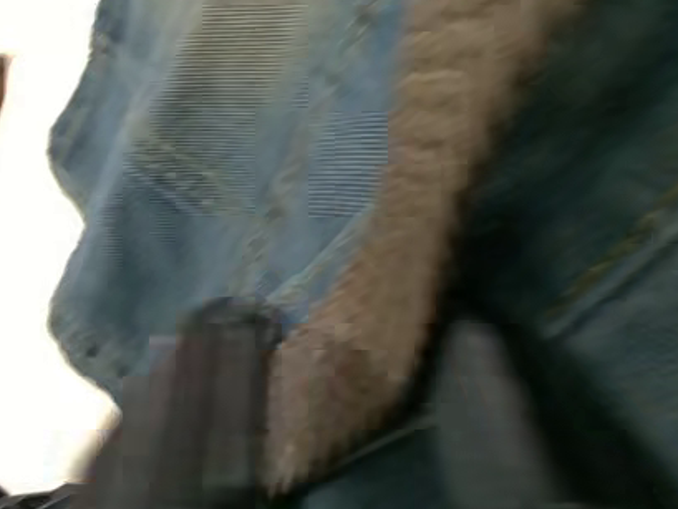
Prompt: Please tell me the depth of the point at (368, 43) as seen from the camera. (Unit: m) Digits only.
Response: 0.128

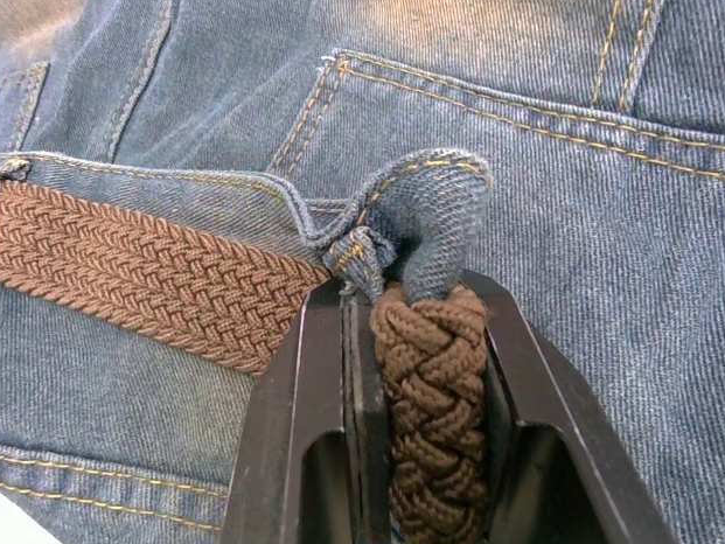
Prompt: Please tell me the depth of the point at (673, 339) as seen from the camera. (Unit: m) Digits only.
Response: 0.086

